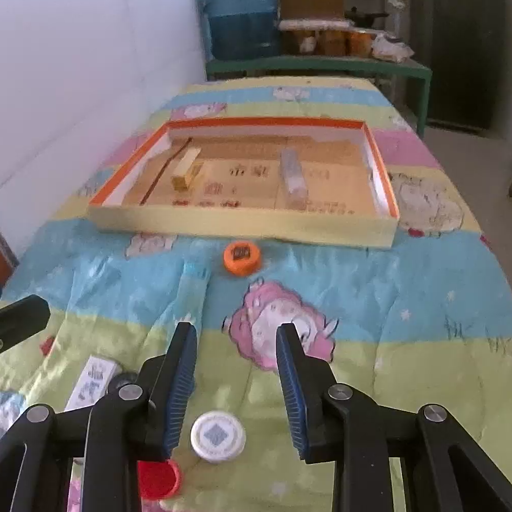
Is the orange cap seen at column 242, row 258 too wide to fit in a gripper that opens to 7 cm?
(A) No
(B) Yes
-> (A) No
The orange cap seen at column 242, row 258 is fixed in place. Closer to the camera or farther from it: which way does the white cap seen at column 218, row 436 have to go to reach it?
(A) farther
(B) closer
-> (A) farther
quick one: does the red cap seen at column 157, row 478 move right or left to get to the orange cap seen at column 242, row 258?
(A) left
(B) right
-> (B) right
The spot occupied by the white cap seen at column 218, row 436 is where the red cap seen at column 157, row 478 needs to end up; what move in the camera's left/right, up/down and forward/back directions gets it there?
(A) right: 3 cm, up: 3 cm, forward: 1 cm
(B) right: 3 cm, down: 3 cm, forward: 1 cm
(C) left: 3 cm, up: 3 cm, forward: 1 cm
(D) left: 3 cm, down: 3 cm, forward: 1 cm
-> (A) right: 3 cm, up: 3 cm, forward: 1 cm
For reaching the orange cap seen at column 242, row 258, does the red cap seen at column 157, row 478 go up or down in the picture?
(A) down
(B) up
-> (B) up
